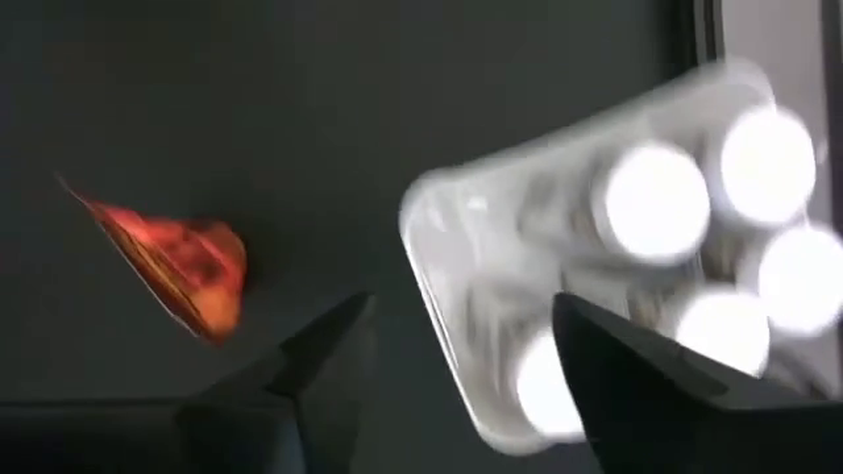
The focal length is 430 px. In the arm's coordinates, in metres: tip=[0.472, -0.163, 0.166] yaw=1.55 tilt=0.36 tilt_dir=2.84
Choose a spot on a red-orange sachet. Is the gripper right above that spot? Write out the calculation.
Red-orange sachet: at (203, 265)
Going straight down, the gripper lands at: (412, 263)
Offset right in the picture ≈ -0.104 m
Offset up in the picture ≈ 0.005 m
Picture right, in the arm's axes = (cos(yaw), sin(yaw)) = (cos(1.55), sin(1.55)) = (0.021, 1.000)
Picture up, in the arm's axes = (-sin(yaw), cos(yaw)) = (-1.000, 0.021)
Move = offset right × picture right + offset up × picture up = -0.104 × (0.021, 1.000) + 0.005 × (-1.000, 0.021) = (-0.007, -0.104) m
Goal = tip + move = (0.472, -0.163) + (-0.007, -0.104) = (0.465, -0.267) m
Distance to move = √((-0.007)² + (-0.104)²) = 0.104 m
Lined up (within 0.02 m)? 0.104 ≥ 0.02, so no
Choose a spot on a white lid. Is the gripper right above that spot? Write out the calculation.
White lid: at (792, 263)
Going straight down, the gripper lands at: (412, 263)
Offset right in the picture ≈ 0.153 m
Offset up in the picture ≈ 0.007 m
Picture right, in the arm's axes = (cos(yaw), sin(yaw)) = (cos(1.55), sin(1.55)) = (0.021, 1.000)
Picture up, in the arm's axes = (-sin(yaw), cos(yaw)) = (-1.000, 0.021)
Move = offset right × picture right + offset up × picture up = 0.153 × (0.021, 1.000) + 0.007 × (-1.000, 0.021) = (-0.004, 0.153) m
Goal = tip + move = (0.472, -0.163) + (-0.004, 0.153) = (0.468, -0.010) m
Distance to move = √((-0.004)² + 0.153²) = 0.153 m
Lined up (within 0.02 m)? 0.153 ≥ 0.02, so no
